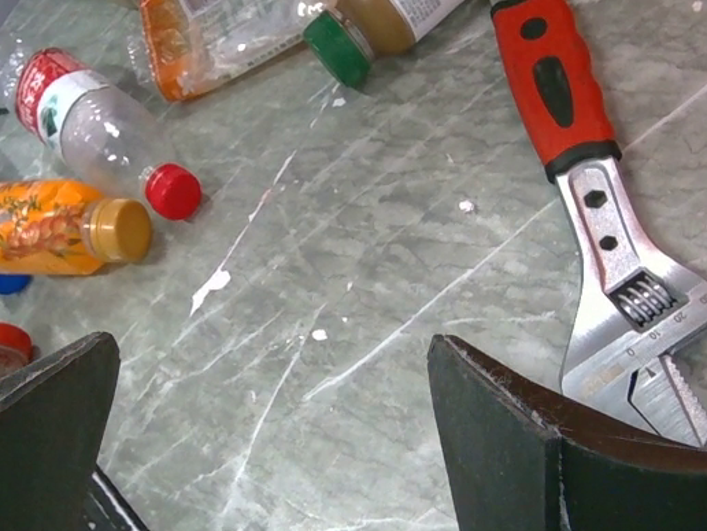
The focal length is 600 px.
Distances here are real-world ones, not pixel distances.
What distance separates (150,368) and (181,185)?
0.111m

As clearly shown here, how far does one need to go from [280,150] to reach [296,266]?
8.2 centimetres

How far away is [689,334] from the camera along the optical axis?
215 mm

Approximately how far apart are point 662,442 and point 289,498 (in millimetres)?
217

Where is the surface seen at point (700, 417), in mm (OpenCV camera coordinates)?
(114, 50, 207)

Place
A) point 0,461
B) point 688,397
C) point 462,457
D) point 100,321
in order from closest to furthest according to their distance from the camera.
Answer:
point 0,461 < point 462,457 < point 688,397 < point 100,321

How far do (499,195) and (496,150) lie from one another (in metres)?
0.025

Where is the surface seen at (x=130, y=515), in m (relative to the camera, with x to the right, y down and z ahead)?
(-0.120, 0.134, 0.307)

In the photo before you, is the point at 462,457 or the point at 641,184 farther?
the point at 641,184

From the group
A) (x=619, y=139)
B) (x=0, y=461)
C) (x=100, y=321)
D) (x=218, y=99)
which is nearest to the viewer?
(x=0, y=461)

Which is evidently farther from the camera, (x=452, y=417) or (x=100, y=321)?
(x=100, y=321)

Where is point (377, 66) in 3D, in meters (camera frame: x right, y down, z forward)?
(0.013, -0.116, 0.351)

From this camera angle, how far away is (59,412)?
107 mm

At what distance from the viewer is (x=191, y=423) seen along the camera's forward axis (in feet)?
1.026

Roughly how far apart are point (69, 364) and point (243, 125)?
294mm

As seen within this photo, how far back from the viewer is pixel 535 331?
0.833 feet

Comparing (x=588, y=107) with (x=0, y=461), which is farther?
(x=588, y=107)

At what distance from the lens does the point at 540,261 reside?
26.4 centimetres

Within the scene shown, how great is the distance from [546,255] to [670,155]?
63 millimetres

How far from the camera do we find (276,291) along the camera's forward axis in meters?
0.321

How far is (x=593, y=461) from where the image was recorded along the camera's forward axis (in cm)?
7.2

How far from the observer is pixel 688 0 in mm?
281

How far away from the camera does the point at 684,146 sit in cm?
25.7
